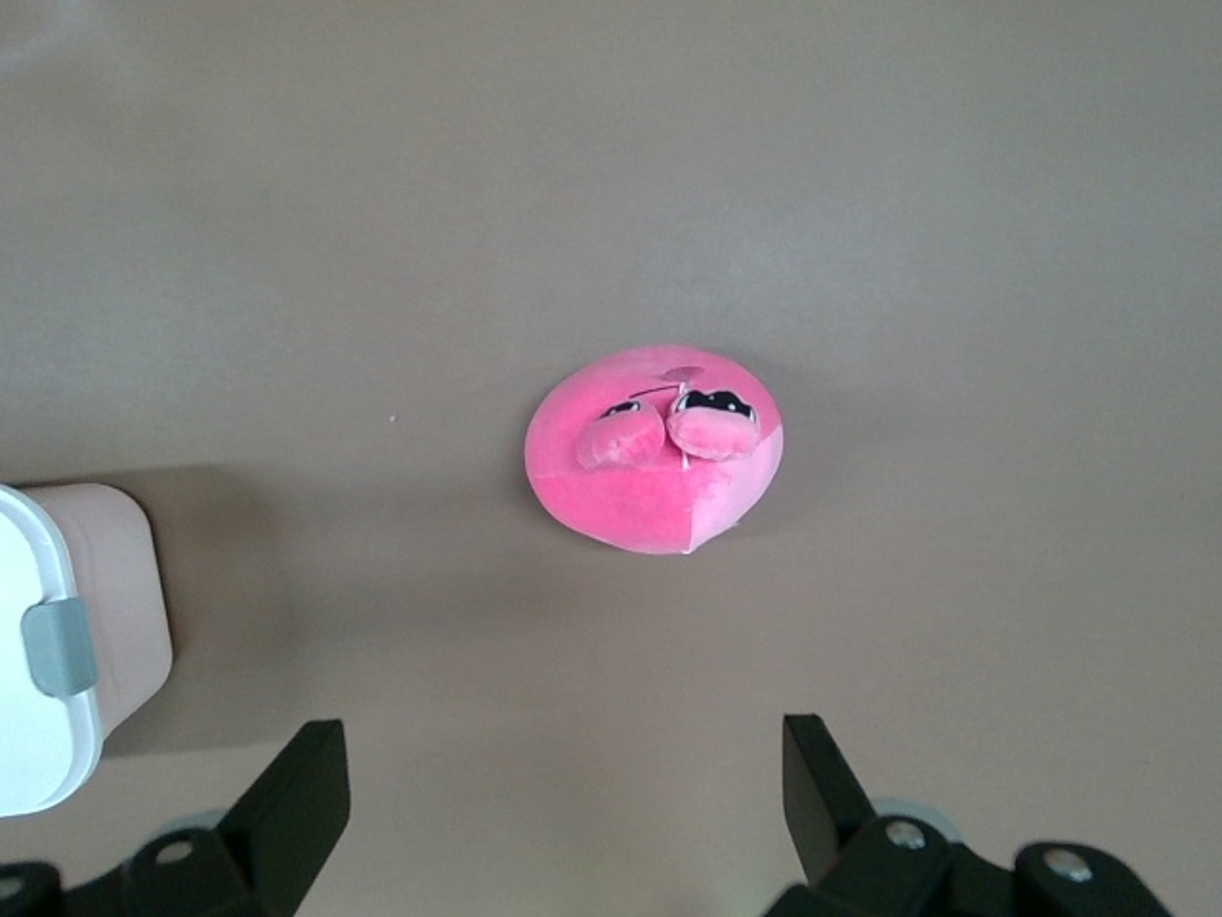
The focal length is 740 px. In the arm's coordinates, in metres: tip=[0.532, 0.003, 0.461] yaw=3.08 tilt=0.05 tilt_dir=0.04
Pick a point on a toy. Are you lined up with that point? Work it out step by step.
Toy: pixel (657, 470)
Going straight down, the gripper lands at: (616, 492)
Offset right in the picture ≈ 0.027 m
Offset up in the picture ≈ 0.017 m
Picture right, in the arm's axes = (cos(yaw), sin(yaw)) = (cos(3.08), sin(3.08)) = (-0.998, 0.062)
Picture up, in the arm's axes = (-sin(yaw), cos(yaw)) = (-0.062, -0.998)
Move = offset right × picture right + offset up × picture up = 0.027 × (-0.998, 0.062) + 0.017 × (-0.062, -0.998) = (-0.028, -0.015) m
Goal = tip + move = (0.532, 0.003) + (-0.028, -0.015) = (0.504, -0.012) m
Distance to move = √((-0.028)² + (-0.015)²) = 0.032 m
Lined up (within 0.02 m)? 0.032 ≥ 0.02, so no
